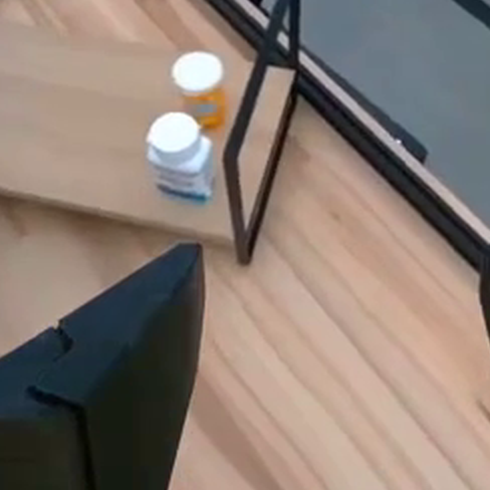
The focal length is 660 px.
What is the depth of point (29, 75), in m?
0.669
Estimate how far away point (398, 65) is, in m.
1.862
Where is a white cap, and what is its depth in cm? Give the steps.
Pixel: (197, 69)
Edges: (171, 73), (221, 73)
Apparent span = 221 - 171 = 50 px
True span ≈ 4.5 cm
Distance from the camera = focal length * true span / apparent span = 660 * 4.5 / 50 = 59.4 cm
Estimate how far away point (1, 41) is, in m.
0.696
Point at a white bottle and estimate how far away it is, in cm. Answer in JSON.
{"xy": [179, 149], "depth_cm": 51.7}
